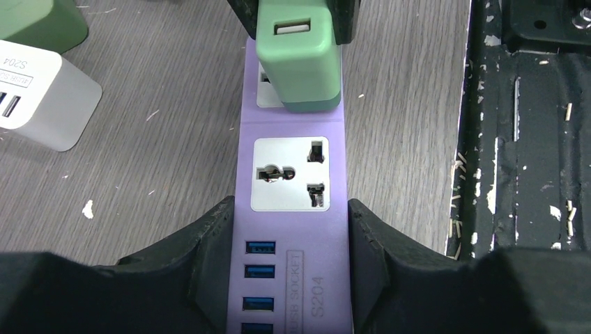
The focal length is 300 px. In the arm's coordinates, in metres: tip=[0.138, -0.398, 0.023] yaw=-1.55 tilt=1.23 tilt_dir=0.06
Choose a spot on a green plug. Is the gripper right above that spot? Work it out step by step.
Green plug: at (298, 50)
Spot straight below the gripper: (290, 205)
Offset right in the image ≈ 0.011 m
Offset up in the image ≈ 0.036 m
Image right, in the arm's axes = (cos(yaw), sin(yaw)) = (cos(-1.55), sin(-1.55)) = (0.021, -1.000)
Image up, in the arm's axes = (-sin(yaw), cos(yaw)) = (1.000, 0.021)
Move = offset right × image right + offset up × image up = 0.011 × (0.021, -1.000) + 0.036 × (1.000, 0.021) = (0.036, -0.010) m
New position = tip + move = (0.138, -0.398) + (0.036, -0.010) = (0.174, -0.408) m
Distance to move = √(0.036² + (-0.010)²) = 0.037 m
Lined up (within 0.02 m)? 0.037 ≥ 0.02, so no
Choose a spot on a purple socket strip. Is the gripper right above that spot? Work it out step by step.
Purple socket strip: at (309, 289)
Spot straight below the gripper: (290, 205)
Offset right in the image ≈ 0.010 m
Offset up in the image ≈ -0.038 m
Image right, in the arm's axes = (cos(yaw), sin(yaw)) = (cos(-1.55), sin(-1.55)) = (0.021, -1.000)
Image up, in the arm's axes = (-sin(yaw), cos(yaw)) = (1.000, 0.021)
Move = offset right × image right + offset up × image up = 0.010 × (0.021, -1.000) + (-0.038) × (1.000, 0.021) = (-0.038, -0.011) m
New position = tip + move = (0.138, -0.398) + (-0.038, -0.011) = (0.100, -0.409) m
Distance to move = √((-0.038)² + (-0.011)²) = 0.040 m
Lined up (within 0.02 m)? 0.040 ≥ 0.02, so no
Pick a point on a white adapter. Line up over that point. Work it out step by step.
White adapter: at (50, 94)
Spot straight below the gripper: (290, 205)
Offset right in the image ≈ -0.125 m
Offset up in the image ≈ 0.058 m
Image right, in the arm's axes = (cos(yaw), sin(yaw)) = (cos(-1.55), sin(-1.55)) = (0.021, -1.000)
Image up, in the arm's axes = (-sin(yaw), cos(yaw)) = (1.000, 0.021)
Move = offset right × image right + offset up × image up = -0.125 × (0.021, -1.000) + 0.058 × (1.000, 0.021) = (0.055, 0.126) m
New position = tip + move = (0.138, -0.398) + (0.055, 0.126) = (0.193, -0.272) m
Distance to move = √(0.055² + 0.126²) = 0.137 m
Lined up to begin with (within 0.02 m)? 0.137 ≥ 0.02, so no
